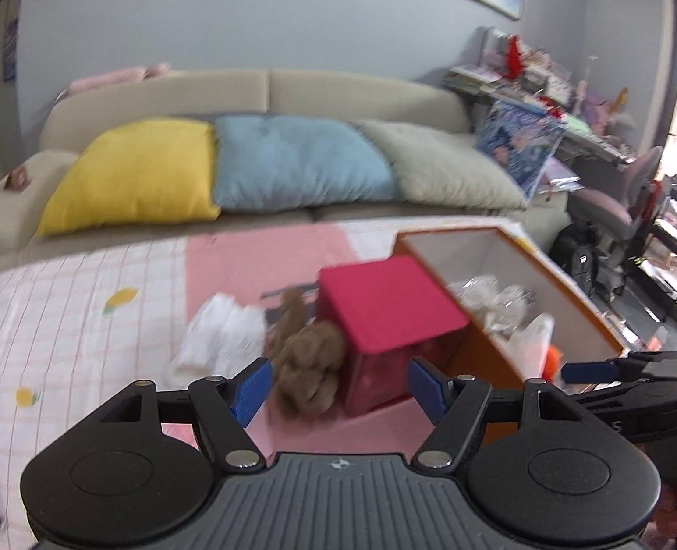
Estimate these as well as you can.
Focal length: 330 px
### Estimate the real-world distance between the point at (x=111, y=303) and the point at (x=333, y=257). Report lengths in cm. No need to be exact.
37

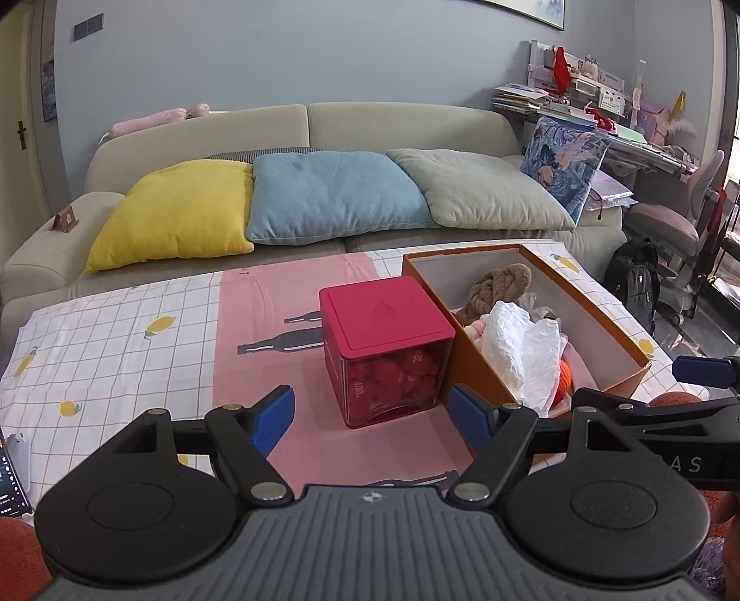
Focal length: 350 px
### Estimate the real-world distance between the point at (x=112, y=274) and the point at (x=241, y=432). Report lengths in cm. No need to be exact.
80

